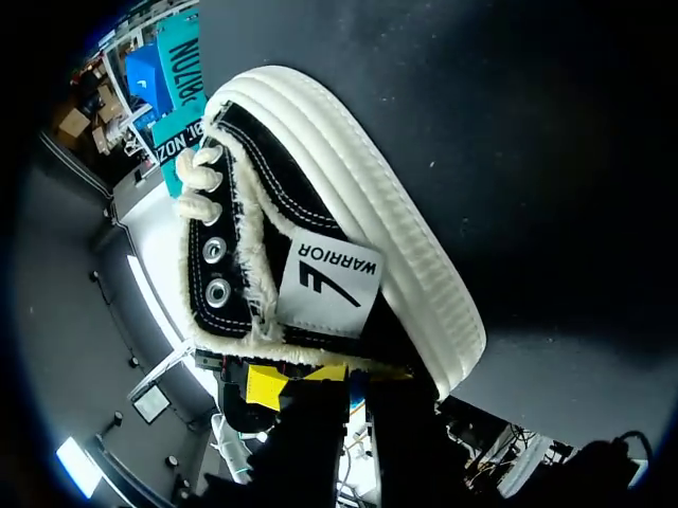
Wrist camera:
**Figure out whether point 431,294 or point 466,387 is nearer the camera.**
Point 431,294

**depth from camera for point 319,310**
About 83 mm

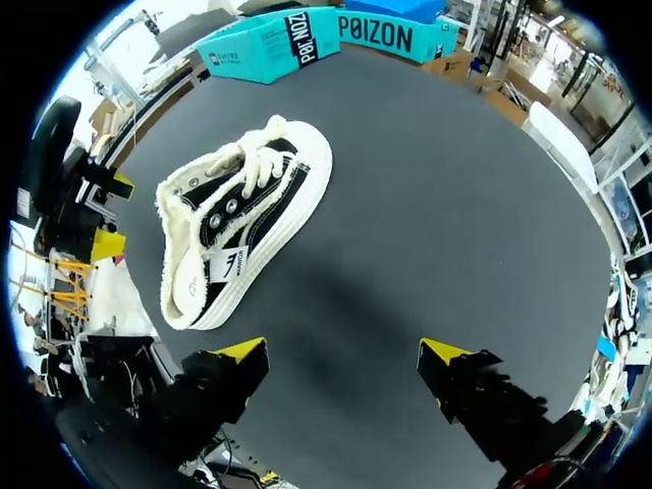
**Figure out whether point 214,312 or point 325,132 is nearer the camera.**
Point 214,312

**depth from camera for point 340,260**
About 211 mm

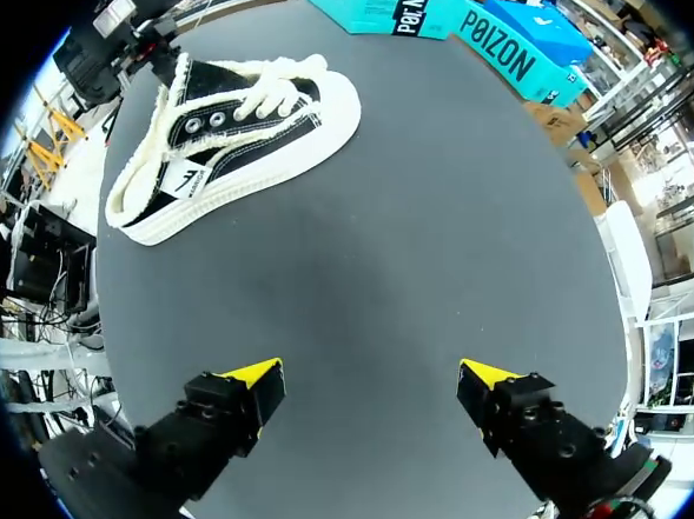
**Figure out whether point 382,413 or point 332,199 is nearer the camera.**
Point 382,413

**depth from camera for point 451,270**
About 203 mm

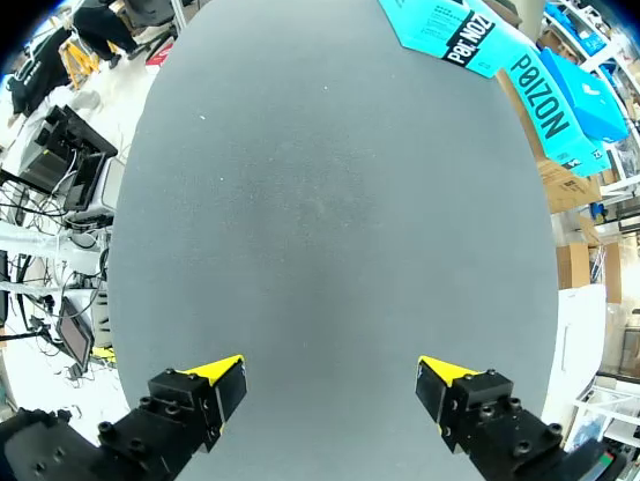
**depth from camera for point 430,350**
About 234 mm

